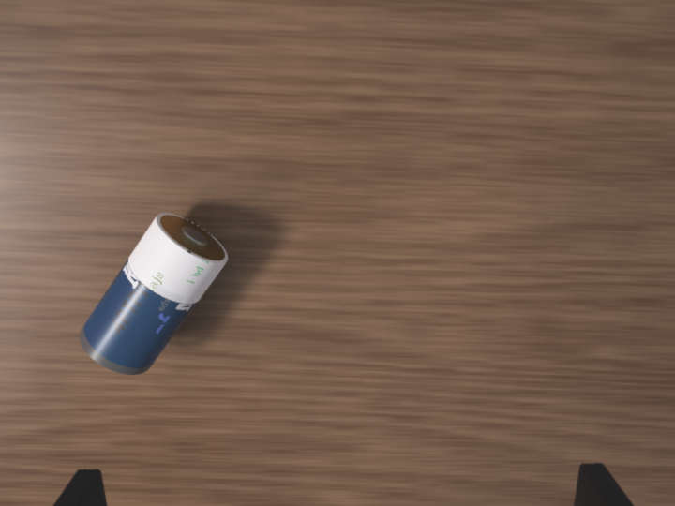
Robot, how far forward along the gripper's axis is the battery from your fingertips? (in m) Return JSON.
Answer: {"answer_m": 0.107}
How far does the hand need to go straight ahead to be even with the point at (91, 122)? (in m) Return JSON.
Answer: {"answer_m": 0.139}
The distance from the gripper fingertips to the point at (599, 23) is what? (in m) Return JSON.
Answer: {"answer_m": 0.204}
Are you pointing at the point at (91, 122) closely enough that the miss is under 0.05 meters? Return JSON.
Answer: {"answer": false}
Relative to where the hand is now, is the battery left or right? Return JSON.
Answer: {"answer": "left"}
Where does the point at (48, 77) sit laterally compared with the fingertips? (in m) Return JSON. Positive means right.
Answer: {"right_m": -0.116}
